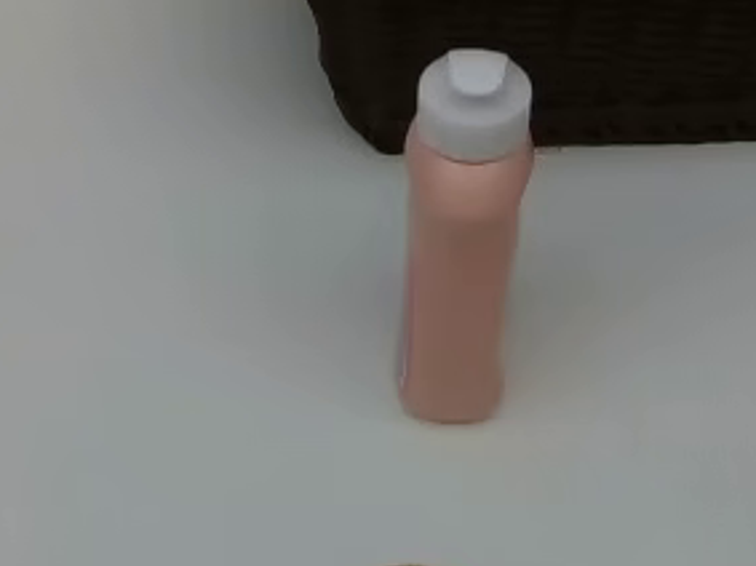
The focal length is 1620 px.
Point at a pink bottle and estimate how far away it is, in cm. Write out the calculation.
Location: (468, 148)
Opposite edges: (410, 236), (516, 238)
Size in the image = √((516 - 410)² + (238 - 236)²) = 106 px
Physical size ≈ 2.7 cm
Distance from the camera = focal length × physical size / size in the image = 1620 × 2.7 / 106 = 41.3 cm
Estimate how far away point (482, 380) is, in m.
0.454
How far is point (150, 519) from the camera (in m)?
0.445
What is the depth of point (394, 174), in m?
0.525
